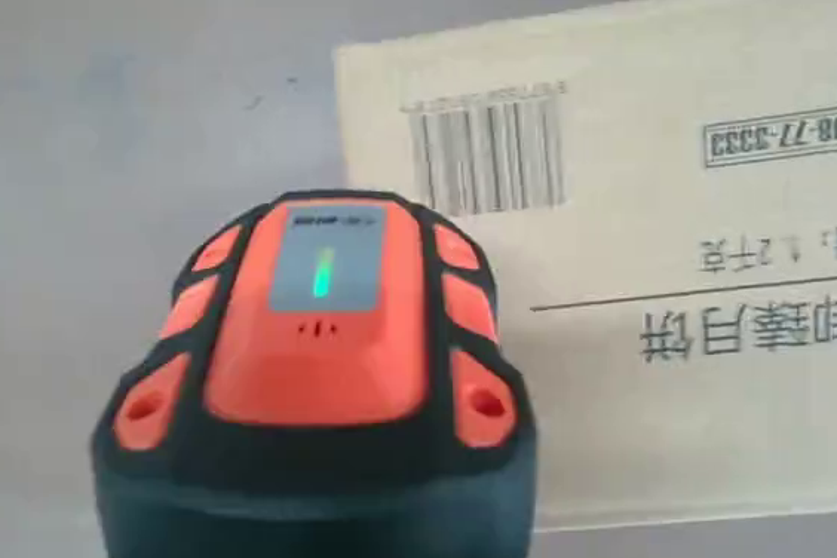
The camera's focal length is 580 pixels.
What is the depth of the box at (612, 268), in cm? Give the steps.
Real span ≈ 19.4 cm
Edges: (595, 9), (629, 521)
Apparent span = √((629 − 595)² + (521 − 9)²) = 513 px
Distance from the camera = focal length × real span / apparent span = 580 × 19.4 / 513 = 21.9 cm
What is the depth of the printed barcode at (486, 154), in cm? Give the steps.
Real span ≈ 5.4 cm
Edges: (414, 165), (561, 144)
Apparent span = √((561 − 414)² + (165 − 144)²) = 148 px
Distance from the camera = focal length × real span / apparent span = 580 × 5.4 / 148 = 21.2 cm
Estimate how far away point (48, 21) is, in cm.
45.0
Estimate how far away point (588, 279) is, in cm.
21.6
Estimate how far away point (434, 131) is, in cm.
21.3
